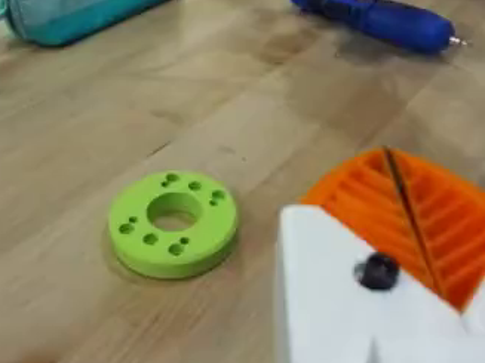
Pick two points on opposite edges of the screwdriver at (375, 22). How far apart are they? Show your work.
Physical span ≈ 4.1 cm
Endpoints: (371, 35), (383, 0)
Span in the image = √((383 − 371)² + (35 − 0)²) = 37 px
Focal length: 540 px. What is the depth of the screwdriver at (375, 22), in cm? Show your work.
Distance from the camera = focal length × physical span ÷ span in the image = 540 × 4.1 ÷ 37 = 59.8 cm
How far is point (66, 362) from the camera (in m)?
0.305
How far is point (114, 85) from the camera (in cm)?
54.0
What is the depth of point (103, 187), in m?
0.421
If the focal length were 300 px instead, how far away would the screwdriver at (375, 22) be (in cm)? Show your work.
Distance from the camera = focal length × physical span ÷ span in the image = 300 × 4.1 ÷ 37 = 33.2 cm
